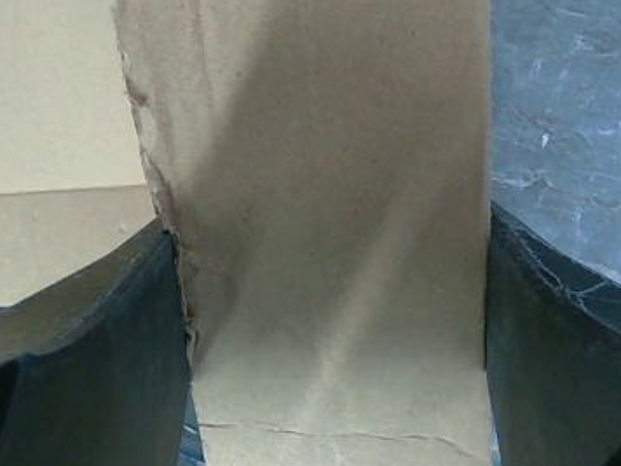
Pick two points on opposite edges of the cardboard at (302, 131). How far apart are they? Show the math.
Actual size: about 5.6 cm
Edge pixels: (141, 133), (488, 130)
Size in pixels = sqrt((488 - 141)^2 + (133 - 130)^2) = 347 px
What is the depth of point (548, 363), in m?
0.096
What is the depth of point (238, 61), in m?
0.106
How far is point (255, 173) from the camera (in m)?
0.113
